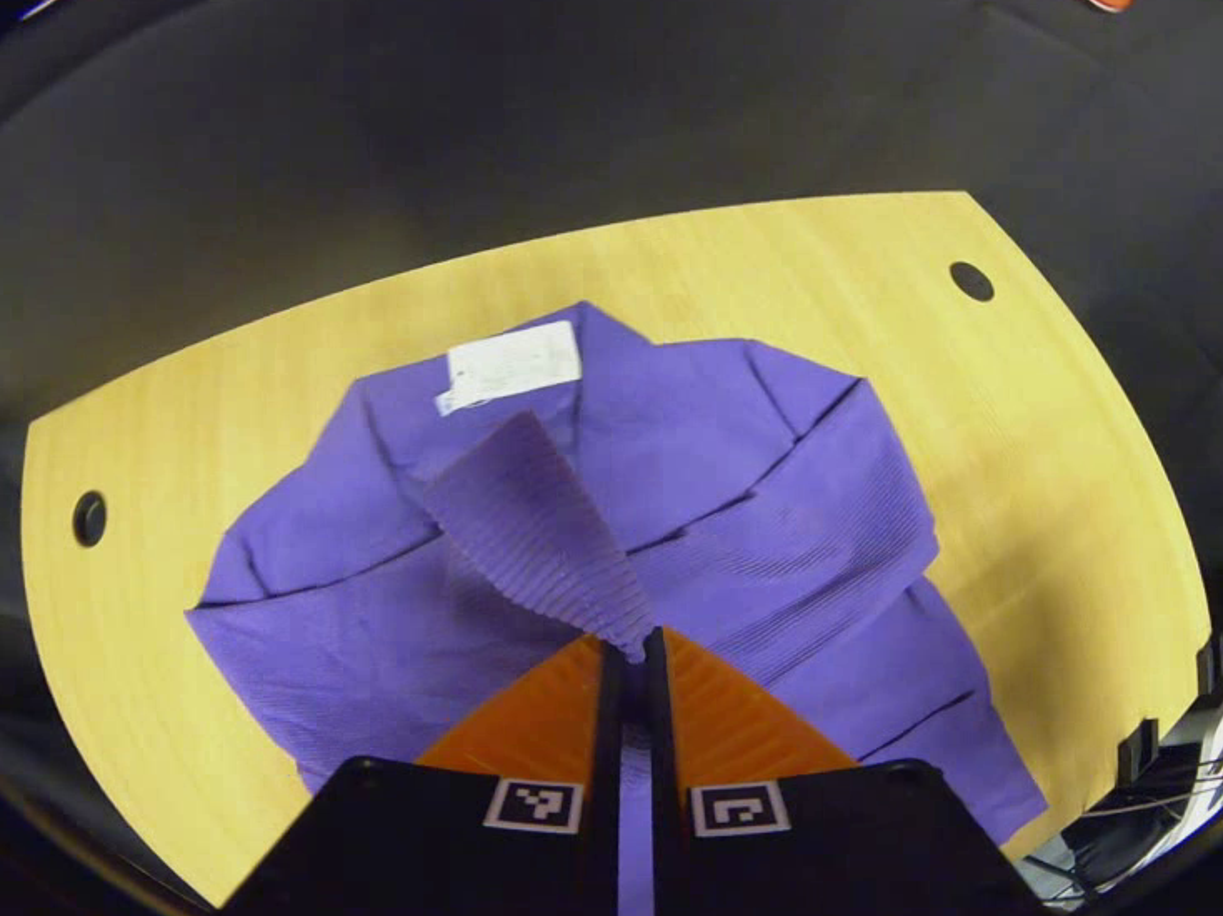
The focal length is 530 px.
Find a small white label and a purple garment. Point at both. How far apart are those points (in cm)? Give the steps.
Small white label: pixel (514, 362), depth ≈ 37.2 cm
Purple garment: pixel (728, 445), depth ≈ 35.2 cm
Gap in the image plane ≈ 16.4 cm
Depth gap = 37.2 - 35.2 = 2.0 cm
Distance = sqrt(gap in the image plane^2 + depth gap^2) = sqrt(16.4^2 + 2.0^2) = 16.5 cm
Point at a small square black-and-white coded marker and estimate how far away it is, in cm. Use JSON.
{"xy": [537, 803], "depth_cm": 6.0}
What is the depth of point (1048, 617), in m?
0.310
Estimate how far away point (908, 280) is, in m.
0.446
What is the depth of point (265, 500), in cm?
31.6
